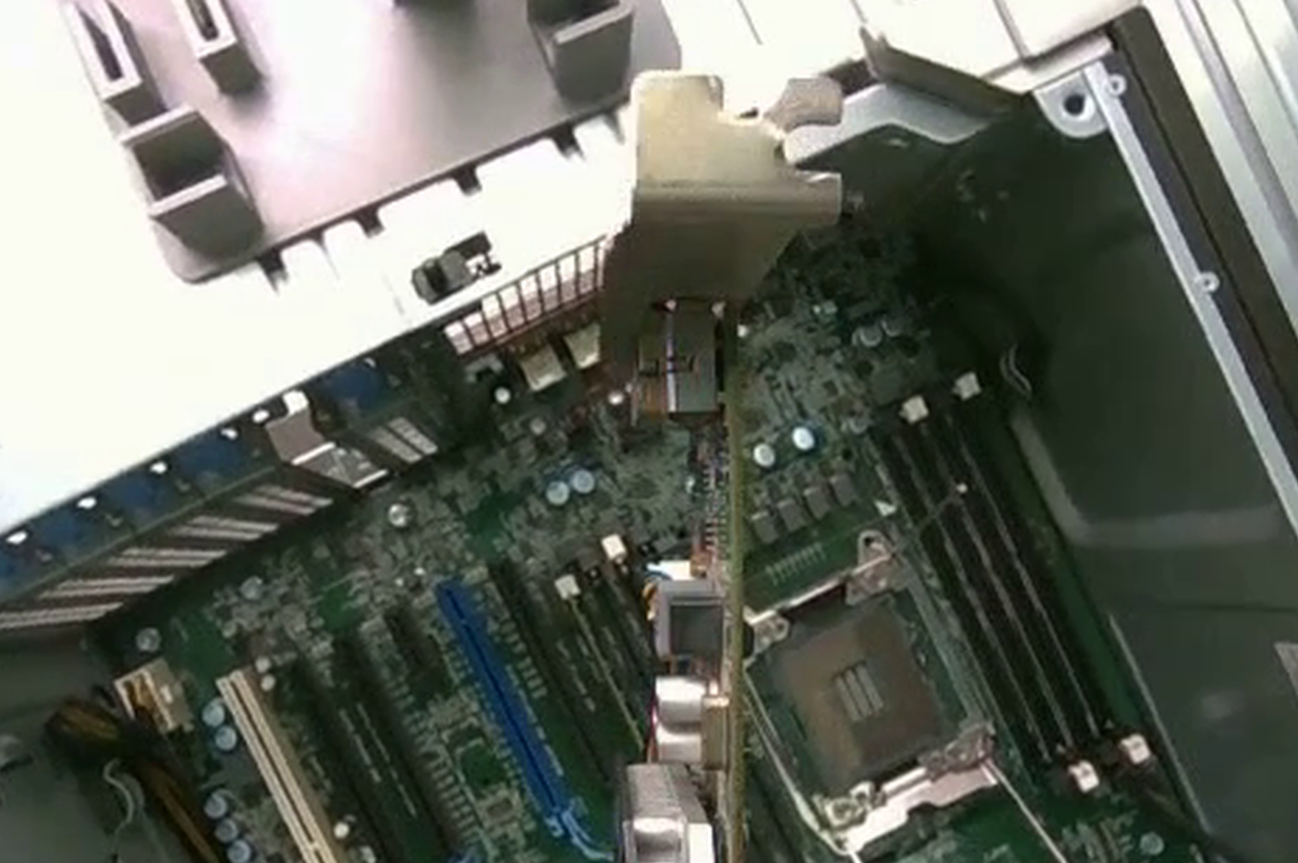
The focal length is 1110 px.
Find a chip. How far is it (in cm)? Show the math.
Pixel: (850, 679)
Edges: (821, 617), (893, 772)
Size in the image = √((893 − 821)² + (772 − 617)²) = 171 px
True size ≈ 6.2 cm
Distance from the camera = focal length × true size / size in the image = 1110 × 6.2 / 171 = 40.2 cm
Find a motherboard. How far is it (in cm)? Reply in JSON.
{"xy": [402, 693], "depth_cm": 39.7}
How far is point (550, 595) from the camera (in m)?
0.40
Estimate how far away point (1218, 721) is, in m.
0.36
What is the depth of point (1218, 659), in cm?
33.9
